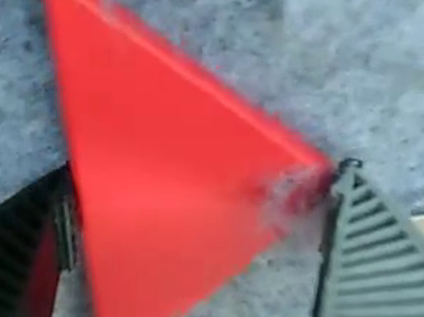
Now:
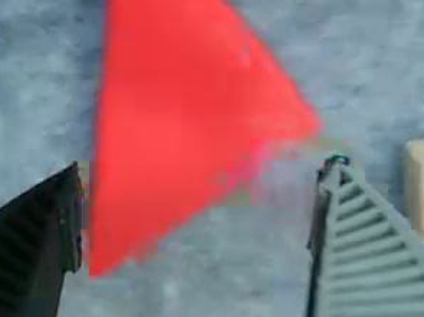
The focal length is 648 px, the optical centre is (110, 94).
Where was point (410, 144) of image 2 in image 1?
hidden
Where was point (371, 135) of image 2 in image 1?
hidden
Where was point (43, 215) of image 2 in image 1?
on the gripper
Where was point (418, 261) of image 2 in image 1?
on the gripper
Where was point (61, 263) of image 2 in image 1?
on the gripper
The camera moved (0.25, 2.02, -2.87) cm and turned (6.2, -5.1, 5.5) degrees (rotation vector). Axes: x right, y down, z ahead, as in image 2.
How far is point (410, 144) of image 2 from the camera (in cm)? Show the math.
Match in image 1: hidden, so can't triangulate
Depth by eye: about 14.8 cm
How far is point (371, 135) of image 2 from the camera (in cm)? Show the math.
Match in image 1: hidden, so can't triangulate
Depth by eye: about 14.9 cm
